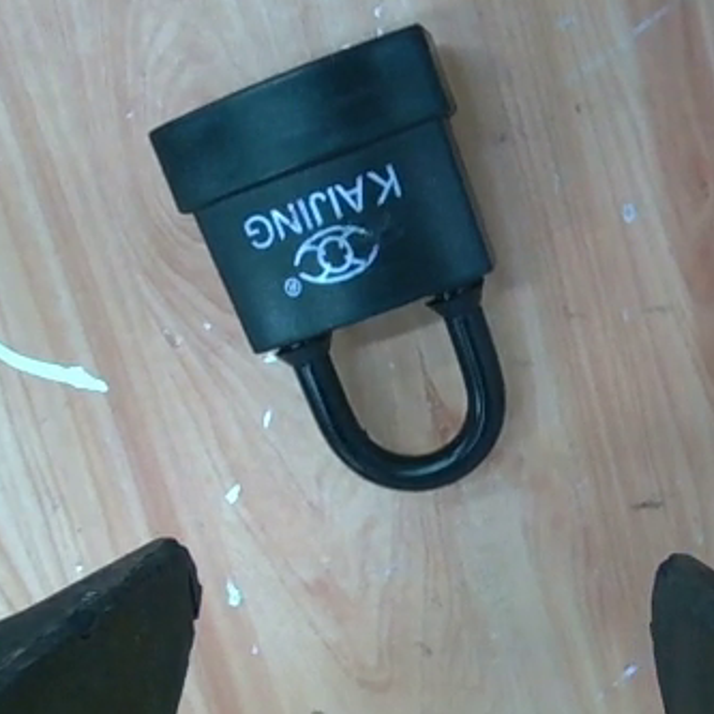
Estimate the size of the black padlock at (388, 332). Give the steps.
True size ≈ 9.0 cm
Endpoints: (283, 73), (449, 481)
Apparent size = √((449 − 283)² + (481 − 73)²) = 440 px
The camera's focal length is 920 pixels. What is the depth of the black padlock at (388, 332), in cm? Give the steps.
Depth = focal length × true size ÷ apparent size = 920 × 9.0 ÷ 440 = 18.8 cm
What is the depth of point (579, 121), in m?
0.189
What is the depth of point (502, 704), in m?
0.229
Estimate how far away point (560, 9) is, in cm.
18.4
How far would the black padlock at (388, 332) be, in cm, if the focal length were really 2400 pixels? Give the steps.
Depth = focal length × true size ÷ apparent size = 2400 × 9.0 ÷ 440 = 49.1 cm
